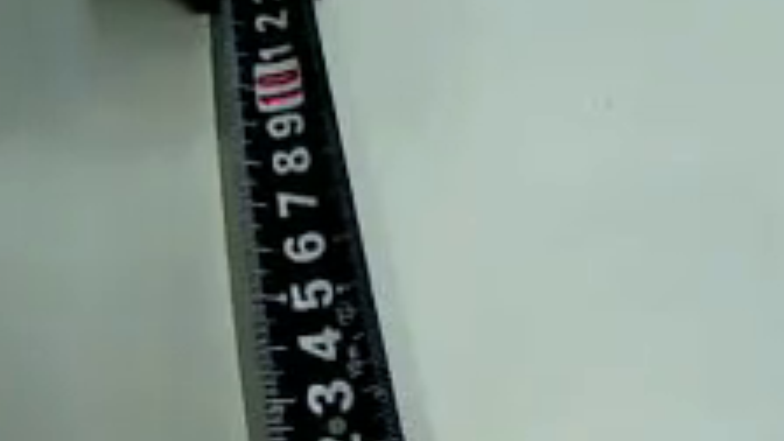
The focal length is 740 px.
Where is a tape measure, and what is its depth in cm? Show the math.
Position in the image: (313, 351)
Opposite edges: (237, 291), (364, 265)
Apparent span = √((364 - 237)² + (291 - 265)²) = 130 px
Physical span ≈ 2.4 cm
Distance = focal length · physical span / apparent span = 740 · 2.4 / 130 = 13.7 cm
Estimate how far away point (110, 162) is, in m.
0.167
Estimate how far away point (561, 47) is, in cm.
18.3
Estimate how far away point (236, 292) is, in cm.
14.7
